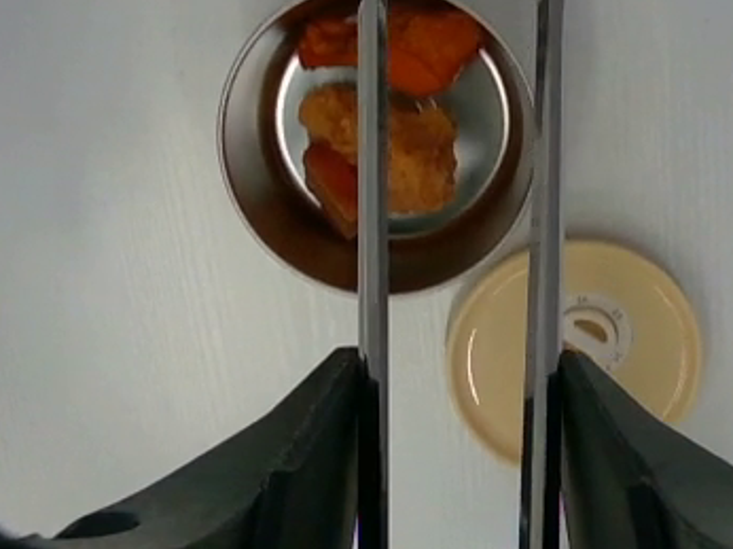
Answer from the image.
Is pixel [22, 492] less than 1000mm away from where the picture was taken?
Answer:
Yes
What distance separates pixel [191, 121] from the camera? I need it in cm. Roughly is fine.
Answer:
36cm
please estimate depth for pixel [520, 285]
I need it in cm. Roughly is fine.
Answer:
36cm
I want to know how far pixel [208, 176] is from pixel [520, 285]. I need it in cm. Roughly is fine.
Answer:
14cm
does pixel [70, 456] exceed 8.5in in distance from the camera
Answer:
Yes
